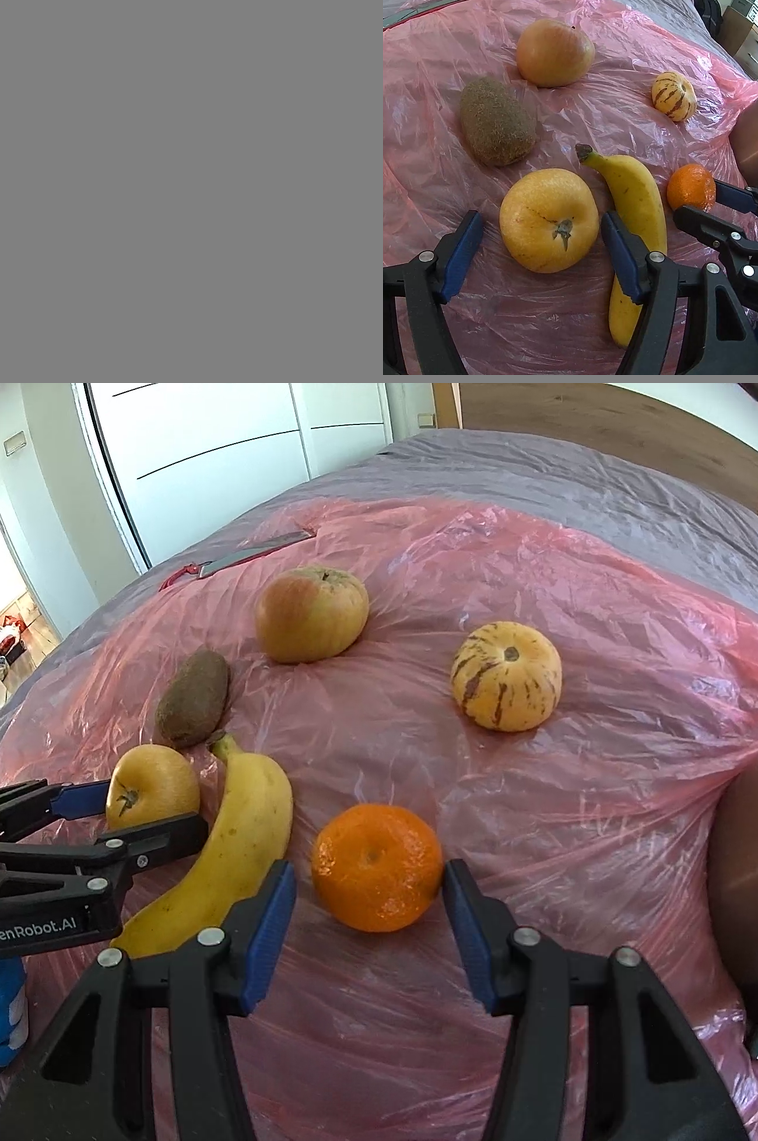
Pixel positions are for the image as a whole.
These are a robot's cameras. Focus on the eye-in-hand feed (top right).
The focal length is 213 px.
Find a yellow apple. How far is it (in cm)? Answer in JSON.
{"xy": [549, 219], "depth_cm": 9.0}
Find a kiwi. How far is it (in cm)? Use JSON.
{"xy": [495, 126], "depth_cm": 12.7}
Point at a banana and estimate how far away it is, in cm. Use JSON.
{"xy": [634, 202], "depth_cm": 11.6}
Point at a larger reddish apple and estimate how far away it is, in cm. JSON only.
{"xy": [554, 53], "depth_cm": 15.6}
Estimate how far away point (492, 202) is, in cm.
11.8
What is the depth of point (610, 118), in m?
0.165
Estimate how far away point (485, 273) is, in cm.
9.5
